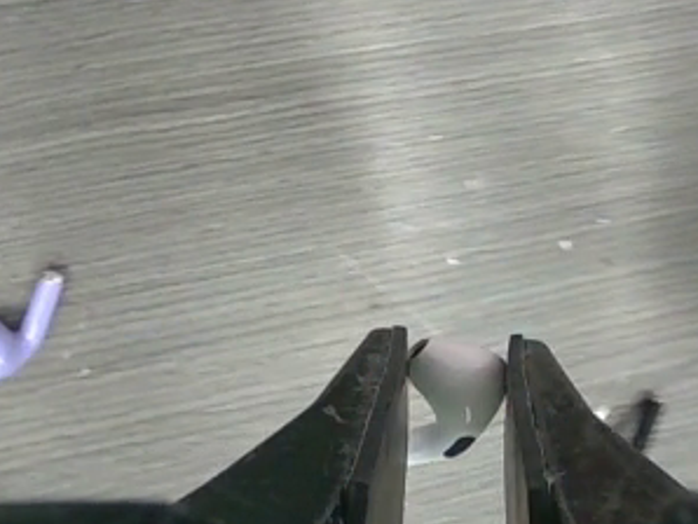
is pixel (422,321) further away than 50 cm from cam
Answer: no
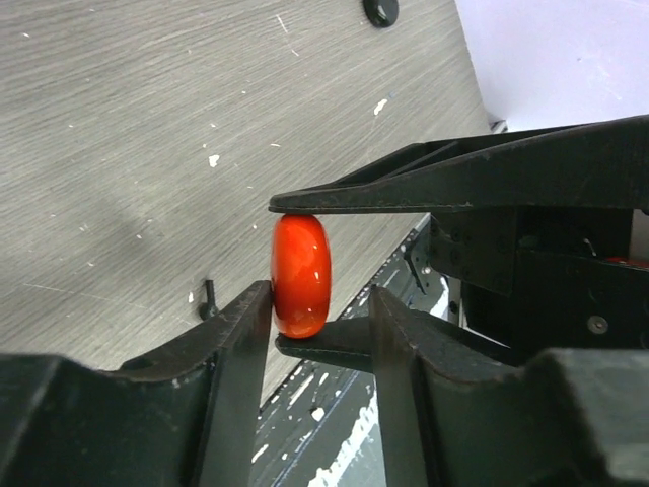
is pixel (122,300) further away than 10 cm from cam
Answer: yes
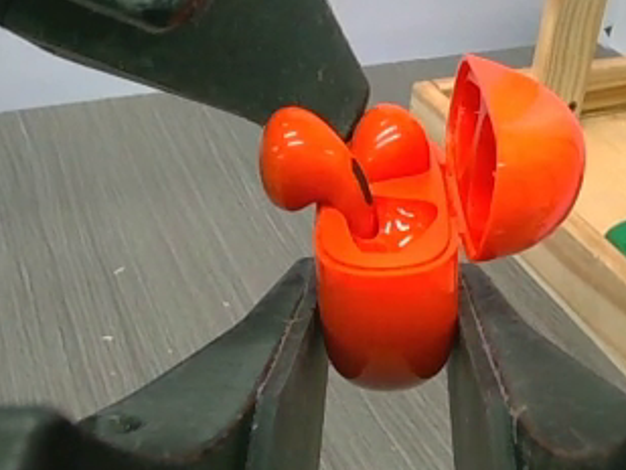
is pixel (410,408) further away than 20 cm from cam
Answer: yes
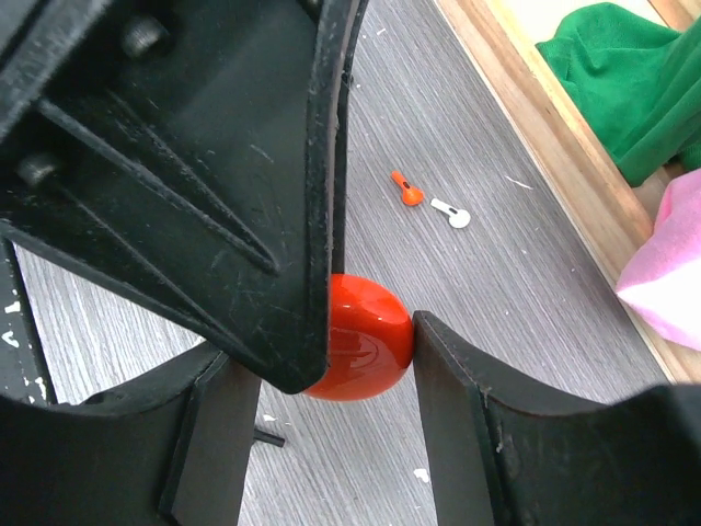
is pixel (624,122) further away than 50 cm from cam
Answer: no
